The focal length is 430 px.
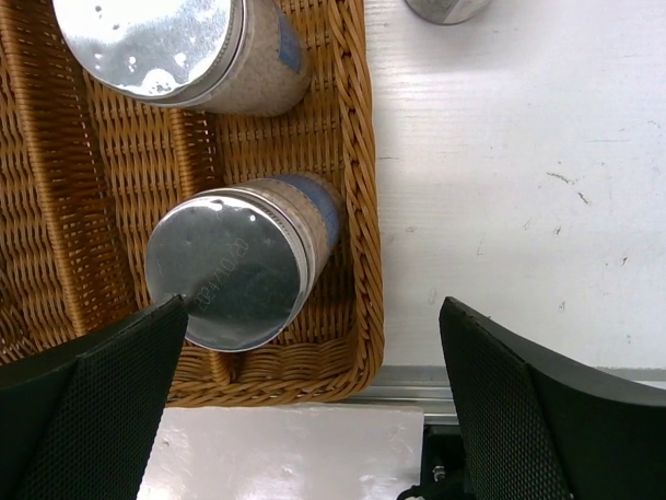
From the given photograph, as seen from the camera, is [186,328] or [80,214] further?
[80,214]

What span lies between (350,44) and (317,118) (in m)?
0.067

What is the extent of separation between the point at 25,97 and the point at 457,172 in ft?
0.852

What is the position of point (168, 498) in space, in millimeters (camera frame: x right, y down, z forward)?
(-147, 223, 375)

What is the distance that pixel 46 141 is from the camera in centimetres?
24.8

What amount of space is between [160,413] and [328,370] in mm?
162

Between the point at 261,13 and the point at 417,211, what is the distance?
0.174 meters

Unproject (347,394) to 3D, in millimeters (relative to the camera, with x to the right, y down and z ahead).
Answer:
(9, 90, 266)

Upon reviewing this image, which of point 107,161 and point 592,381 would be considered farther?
point 107,161

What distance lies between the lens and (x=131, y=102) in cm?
28.0

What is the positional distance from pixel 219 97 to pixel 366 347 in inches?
6.55

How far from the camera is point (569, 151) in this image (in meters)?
0.276

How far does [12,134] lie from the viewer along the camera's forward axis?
11.51 inches

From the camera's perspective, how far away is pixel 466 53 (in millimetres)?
265

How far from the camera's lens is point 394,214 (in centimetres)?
29.6

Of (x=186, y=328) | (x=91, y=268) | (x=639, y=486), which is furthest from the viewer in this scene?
(x=91, y=268)

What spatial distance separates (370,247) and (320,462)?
0.210 m

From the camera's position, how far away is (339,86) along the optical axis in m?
0.221

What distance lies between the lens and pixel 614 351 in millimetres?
310

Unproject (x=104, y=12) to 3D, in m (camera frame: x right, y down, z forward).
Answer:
(-0.068, -0.071, 0.127)

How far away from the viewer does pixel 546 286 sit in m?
0.301

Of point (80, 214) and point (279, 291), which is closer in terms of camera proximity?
point (279, 291)

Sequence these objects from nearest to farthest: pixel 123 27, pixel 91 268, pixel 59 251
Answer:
pixel 123 27 → pixel 59 251 → pixel 91 268
